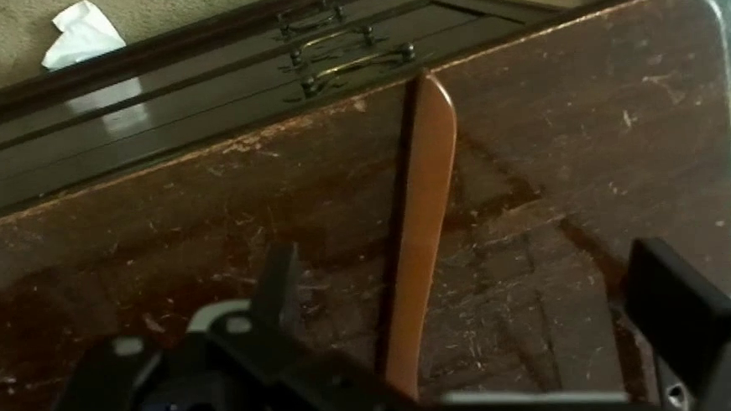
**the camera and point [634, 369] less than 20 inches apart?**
yes

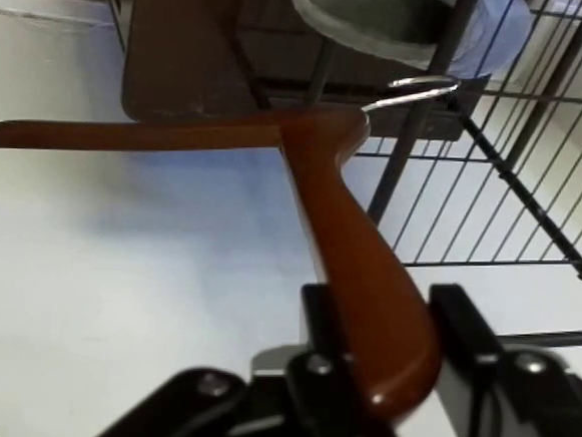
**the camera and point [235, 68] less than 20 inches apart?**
no

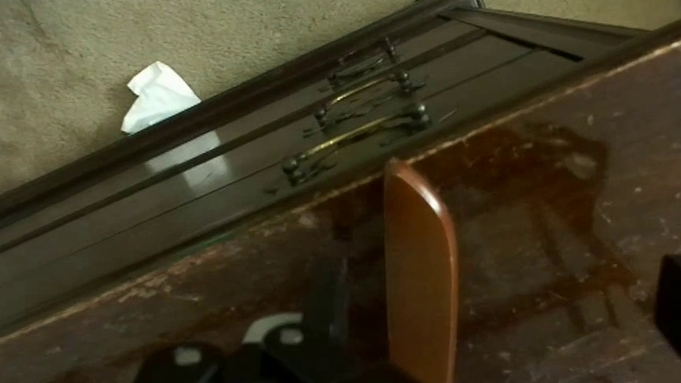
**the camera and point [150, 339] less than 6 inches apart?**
no

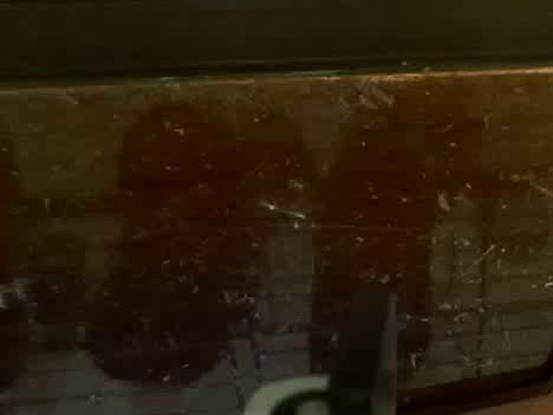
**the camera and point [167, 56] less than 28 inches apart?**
yes

